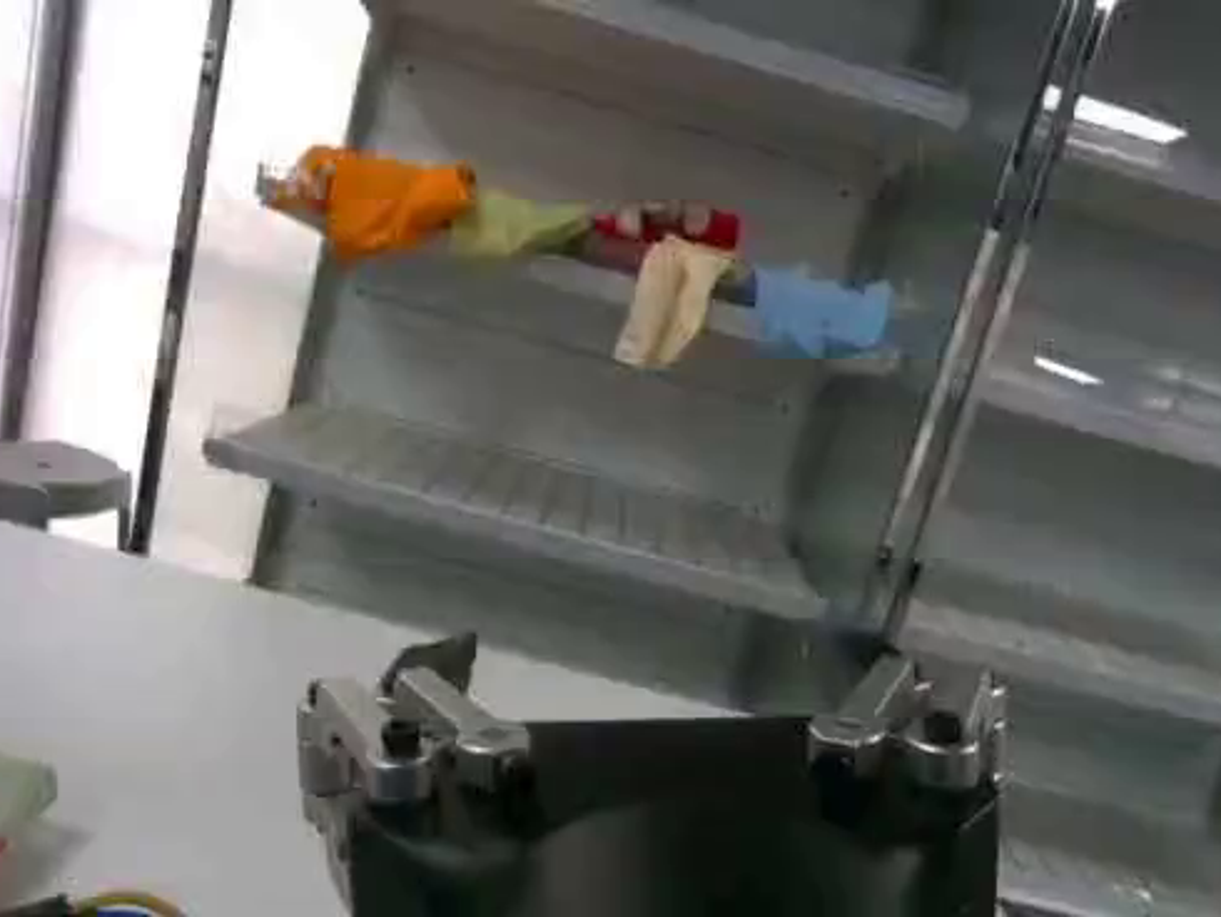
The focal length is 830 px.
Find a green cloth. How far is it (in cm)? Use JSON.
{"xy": [512, 228], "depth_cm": 104.4}
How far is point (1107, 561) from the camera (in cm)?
151.4
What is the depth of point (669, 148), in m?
1.40
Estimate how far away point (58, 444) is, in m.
1.67
